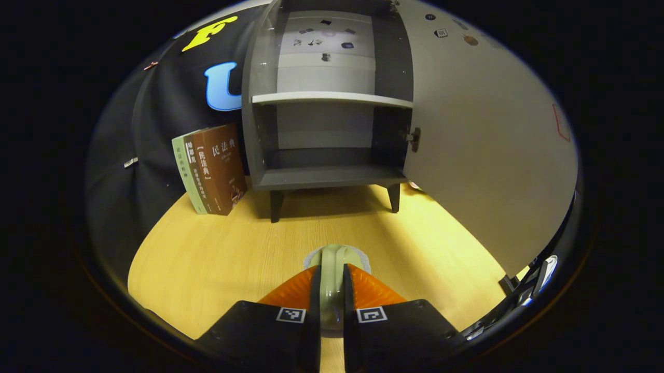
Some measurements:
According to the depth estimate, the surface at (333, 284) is 10.4 cm from the camera.
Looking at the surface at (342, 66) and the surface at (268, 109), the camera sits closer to the surface at (268, 109).
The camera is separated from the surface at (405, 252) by 31.0 cm.
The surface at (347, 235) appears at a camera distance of 36.2 cm.
